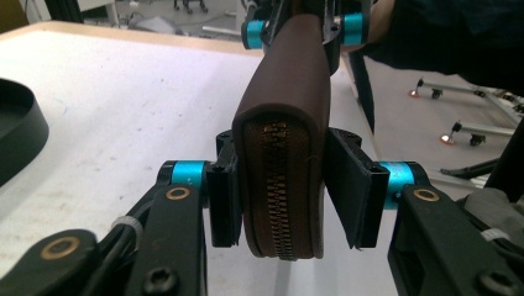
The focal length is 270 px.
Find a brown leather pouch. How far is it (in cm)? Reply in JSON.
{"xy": [281, 120], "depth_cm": 8.1}
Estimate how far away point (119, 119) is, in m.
0.260
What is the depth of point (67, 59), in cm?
35.3
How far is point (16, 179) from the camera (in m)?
0.191
